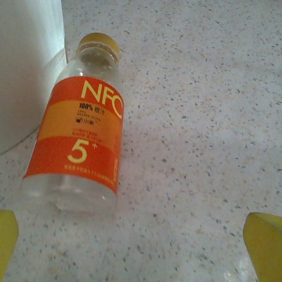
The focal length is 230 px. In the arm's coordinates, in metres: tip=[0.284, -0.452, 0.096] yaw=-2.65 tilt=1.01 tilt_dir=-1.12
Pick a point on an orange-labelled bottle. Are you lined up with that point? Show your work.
Orange-labelled bottle: pixel (76, 135)
Where the gripper would land if lowered vertically: (122, 246)
Gap right in the picture ≈ -0.030 m
Gap up in the picture ≈ 0.051 m
Picture right, in the arm's axes = (cos(yaw), sin(yaw)) = (cos(-2.65), sin(-2.65)) = (-0.882, -0.472)
Picture up, in the arm's axes = (-sin(yaw), cos(yaw)) = (0.472, -0.882)
Move = gap right × picture right + gap up × picture up = -0.030 × (-0.882, -0.472) + 0.051 × (0.472, -0.882) = (0.051, -0.031) m
New position = tip + move = (0.284, -0.452) + (0.051, -0.031) = (0.335, -0.483) m
Length of the move = √(0.051² + (-0.031)²) = 0.060 m
Lined up (within 0.02 m)? 0.060 ≥ 0.02, so no
